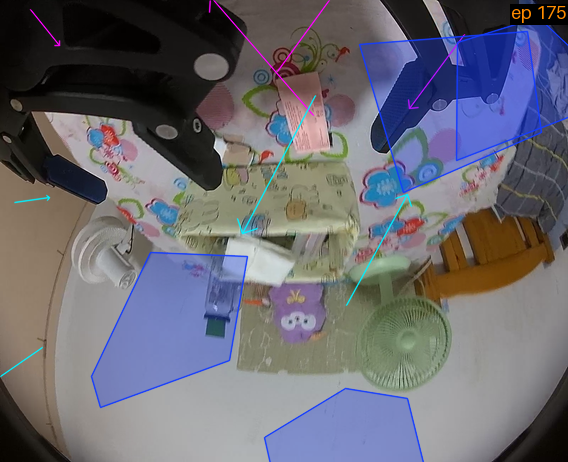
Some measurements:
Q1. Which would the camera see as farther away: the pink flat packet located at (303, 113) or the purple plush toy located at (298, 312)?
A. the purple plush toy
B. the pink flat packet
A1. A. the purple plush toy

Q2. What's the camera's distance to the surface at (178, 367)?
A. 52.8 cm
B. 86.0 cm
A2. A. 52.8 cm

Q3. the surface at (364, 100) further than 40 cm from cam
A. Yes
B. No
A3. B. No

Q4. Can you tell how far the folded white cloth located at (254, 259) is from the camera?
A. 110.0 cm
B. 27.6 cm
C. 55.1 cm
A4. B. 27.6 cm

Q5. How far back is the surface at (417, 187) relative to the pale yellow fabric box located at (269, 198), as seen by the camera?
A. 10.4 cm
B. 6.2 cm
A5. B. 6.2 cm

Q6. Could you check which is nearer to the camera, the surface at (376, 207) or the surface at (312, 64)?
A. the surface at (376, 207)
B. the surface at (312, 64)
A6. B. the surface at (312, 64)

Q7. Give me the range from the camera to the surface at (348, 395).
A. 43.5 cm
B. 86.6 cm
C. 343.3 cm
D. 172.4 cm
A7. A. 43.5 cm

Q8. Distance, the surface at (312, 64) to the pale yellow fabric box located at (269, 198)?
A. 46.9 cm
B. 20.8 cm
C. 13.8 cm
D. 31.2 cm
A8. C. 13.8 cm

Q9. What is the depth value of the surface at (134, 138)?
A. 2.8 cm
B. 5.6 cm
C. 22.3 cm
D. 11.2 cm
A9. C. 22.3 cm

